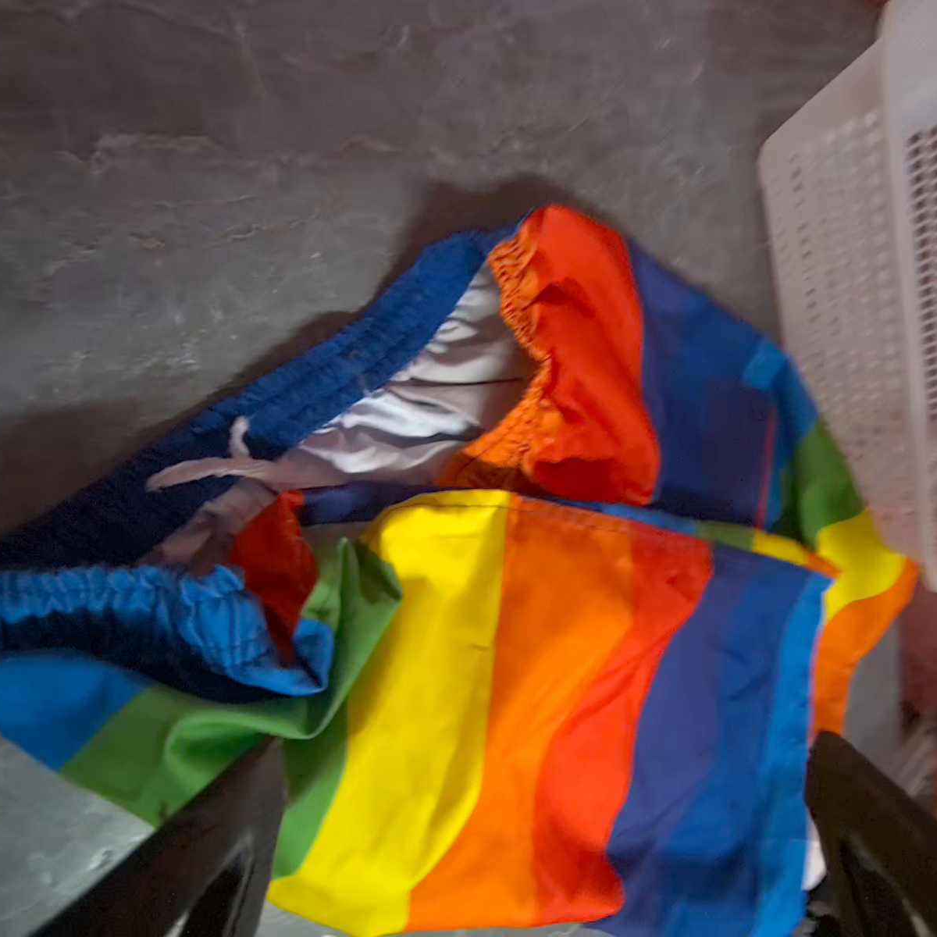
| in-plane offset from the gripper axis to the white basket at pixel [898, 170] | 20 centimeters right / 9 centimeters up. |
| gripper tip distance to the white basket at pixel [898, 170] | 34 centimeters. |
